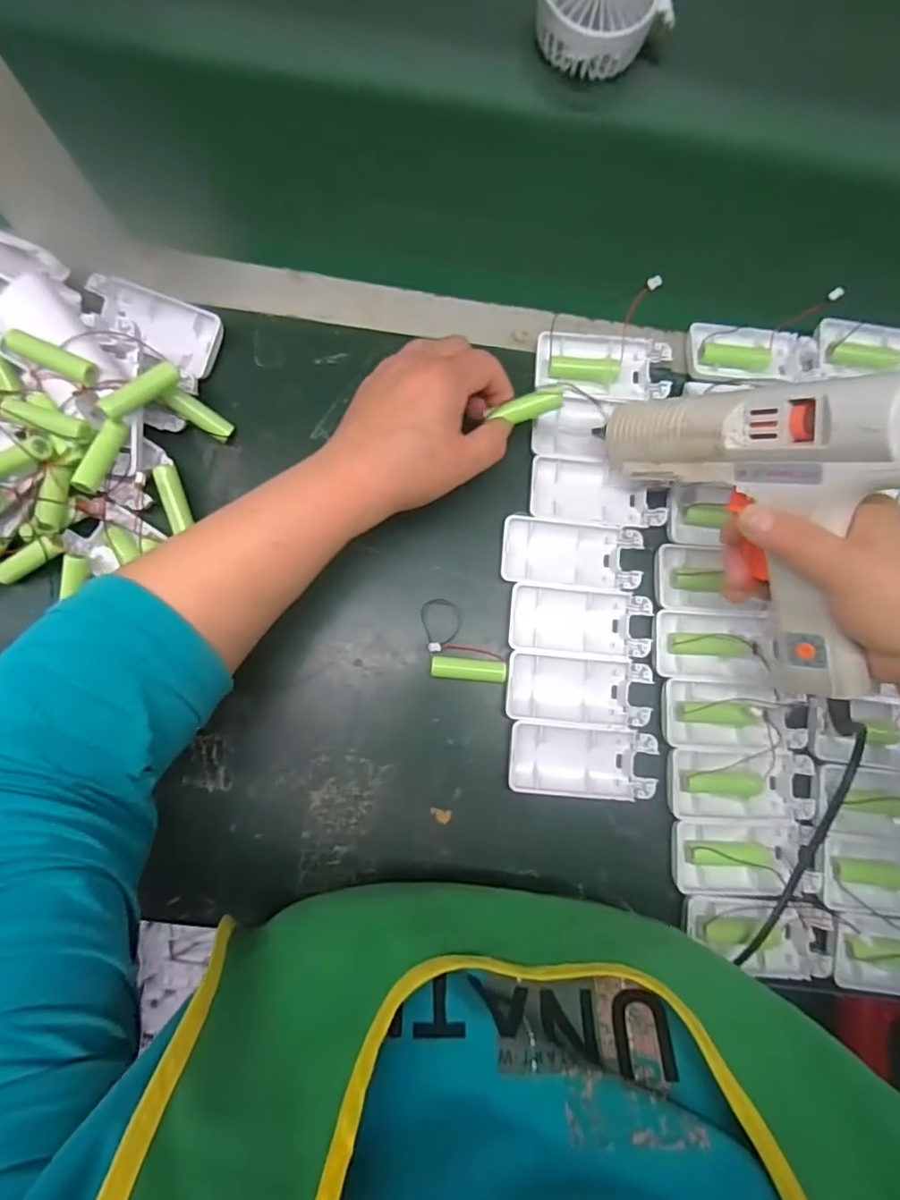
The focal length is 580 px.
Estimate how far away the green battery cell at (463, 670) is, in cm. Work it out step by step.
Opposite edges: (430, 665), (506, 672)
Real span ≈ 5.0 cm
Apparent span = √((506 − 430)² + (672 − 665)²) = 76 px
Distance from the camera = focal length × real span ÷ apparent span = 580 × 5.0 ÷ 76 = 38.2 cm
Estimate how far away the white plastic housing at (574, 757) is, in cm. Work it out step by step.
Opposite edges: (508, 766), (657, 778)
Real span ≈ 9.8 cm
Apparent span = √((657 − 508)² + (778 − 766)²) = 149 px
Distance from the camera = focal length × real span ÷ apparent span = 580 × 9.8 ÷ 149 = 38.1 cm
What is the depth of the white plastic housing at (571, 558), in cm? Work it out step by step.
Opposite edges: (500, 560), (642, 572)
Real span ≈ 9.7 cm
Apparent span = √((642 − 500)² + (572 − 560)²) = 143 px
Distance from the camera = focal length × real span ÷ apparent span = 580 × 9.7 ÷ 143 = 39.3 cm
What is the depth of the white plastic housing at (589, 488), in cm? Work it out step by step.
Opposite edges: (529, 487), (666, 500)
Real span ≈ 9.6 cm
Apparent span = √((666 − 529)² + (500 − 487)²) = 138 px
Distance from the camera = focal length × real span ÷ apparent span = 580 × 9.6 ÷ 138 = 40.3 cm
